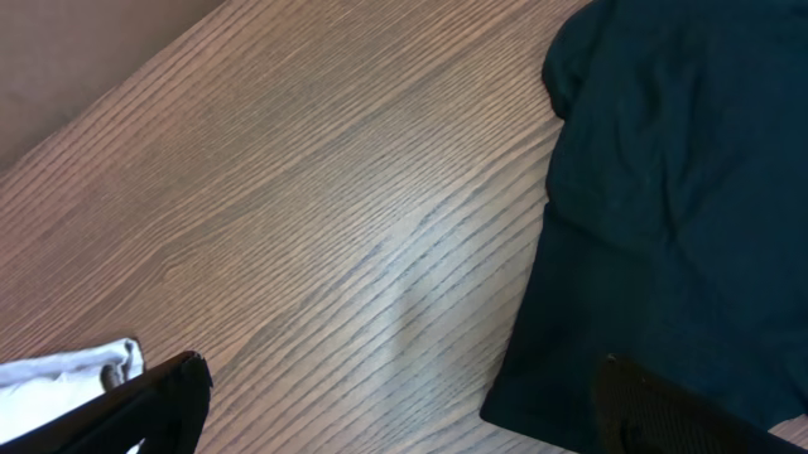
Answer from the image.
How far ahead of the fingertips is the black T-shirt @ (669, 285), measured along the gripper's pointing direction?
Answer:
0.150 m
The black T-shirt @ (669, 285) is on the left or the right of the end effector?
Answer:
Right
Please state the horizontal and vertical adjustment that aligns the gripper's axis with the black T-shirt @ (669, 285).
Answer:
0.171 m to the right, 0.072 m down
